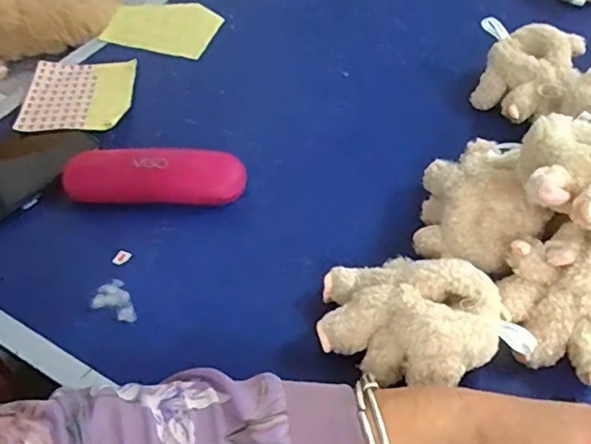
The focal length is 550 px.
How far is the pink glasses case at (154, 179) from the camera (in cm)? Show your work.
Opposite edges: (62, 173), (247, 178)
Real span ≈ 16.1 cm
Span in the image = sqrt((247 - 62)^2 + (178 - 173)^2) = 185 px
Distance from the camera = focal length * real span / span in the image = 550 * 16.1 / 185 = 47.9 cm
